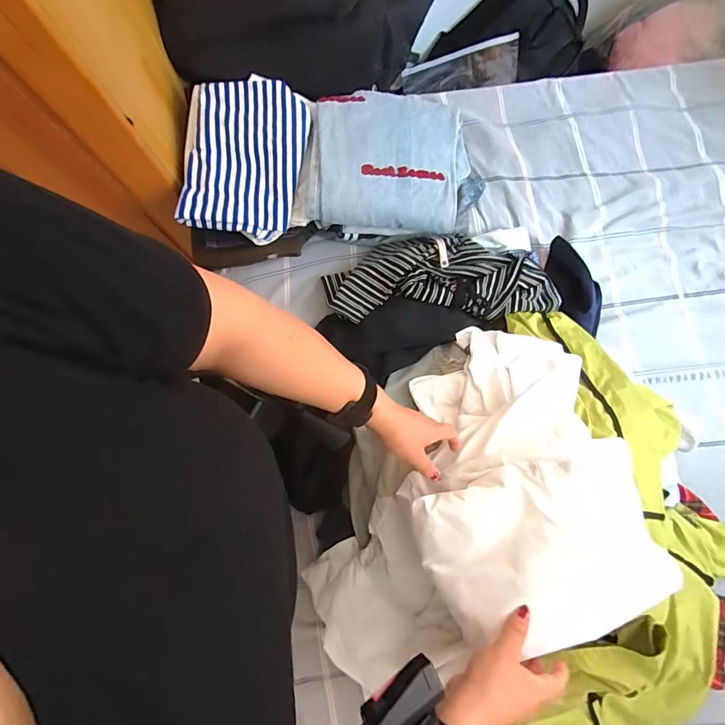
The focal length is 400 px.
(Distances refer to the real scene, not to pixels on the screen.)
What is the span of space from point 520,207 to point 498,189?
0.200 feet

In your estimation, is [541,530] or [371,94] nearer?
[541,530]

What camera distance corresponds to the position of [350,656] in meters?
0.613

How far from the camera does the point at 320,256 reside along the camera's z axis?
2.738 ft

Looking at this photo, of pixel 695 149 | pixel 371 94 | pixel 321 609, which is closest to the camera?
pixel 321 609

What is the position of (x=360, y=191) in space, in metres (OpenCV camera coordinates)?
(-0.003, -0.305, 0.706)

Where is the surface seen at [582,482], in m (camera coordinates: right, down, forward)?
(0.268, 0.146, 0.480)

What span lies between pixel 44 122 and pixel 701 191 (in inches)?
47.85

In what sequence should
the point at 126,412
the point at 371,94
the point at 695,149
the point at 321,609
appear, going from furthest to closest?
the point at 695,149 → the point at 371,94 → the point at 321,609 → the point at 126,412

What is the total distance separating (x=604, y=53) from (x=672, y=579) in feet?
4.456

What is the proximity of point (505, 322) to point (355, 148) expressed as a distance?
0.419 m

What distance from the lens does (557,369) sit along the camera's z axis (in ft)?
2.029

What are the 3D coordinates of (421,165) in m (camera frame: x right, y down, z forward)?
(0.108, -0.358, 0.718)

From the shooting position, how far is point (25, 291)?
0.157 metres

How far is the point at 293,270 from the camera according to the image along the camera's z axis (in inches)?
32.42

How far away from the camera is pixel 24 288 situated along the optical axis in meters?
0.157

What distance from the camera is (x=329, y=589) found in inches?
25.82

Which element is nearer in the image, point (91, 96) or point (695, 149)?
point (91, 96)

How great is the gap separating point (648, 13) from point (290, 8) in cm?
95.2

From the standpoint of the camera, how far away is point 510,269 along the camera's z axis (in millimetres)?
756

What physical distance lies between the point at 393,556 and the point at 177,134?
2.878 ft

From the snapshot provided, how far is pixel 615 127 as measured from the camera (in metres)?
0.875

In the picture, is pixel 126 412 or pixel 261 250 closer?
pixel 126 412
